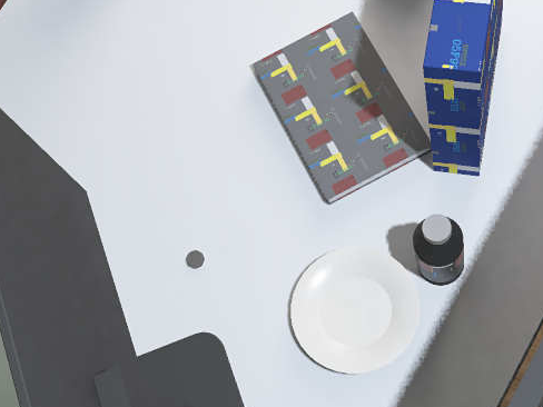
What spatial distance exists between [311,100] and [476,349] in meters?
0.36

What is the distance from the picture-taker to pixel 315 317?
1.22 meters

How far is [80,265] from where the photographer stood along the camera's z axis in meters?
1.07

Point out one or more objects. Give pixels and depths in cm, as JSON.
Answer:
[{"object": "bottle", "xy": [438, 249], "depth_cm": 110.4}, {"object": "plate", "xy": [355, 309], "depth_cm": 121.2}, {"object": "box", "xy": [465, 29], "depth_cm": 99.7}, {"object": "monitor", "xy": [84, 336], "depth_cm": 98.3}]

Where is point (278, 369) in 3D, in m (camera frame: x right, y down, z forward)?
(0.008, 0.191, 1.210)

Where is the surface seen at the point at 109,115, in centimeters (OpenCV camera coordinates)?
(-20.6, -11.3, 135.7)

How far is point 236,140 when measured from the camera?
131.4cm

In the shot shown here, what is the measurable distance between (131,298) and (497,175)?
46.0 cm

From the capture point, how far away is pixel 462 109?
106.8 centimetres

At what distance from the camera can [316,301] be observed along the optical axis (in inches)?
48.05

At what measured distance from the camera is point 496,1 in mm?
1105

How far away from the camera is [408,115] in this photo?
126.3 cm

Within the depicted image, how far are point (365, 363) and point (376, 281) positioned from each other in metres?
0.10

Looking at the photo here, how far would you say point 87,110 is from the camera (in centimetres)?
136.5
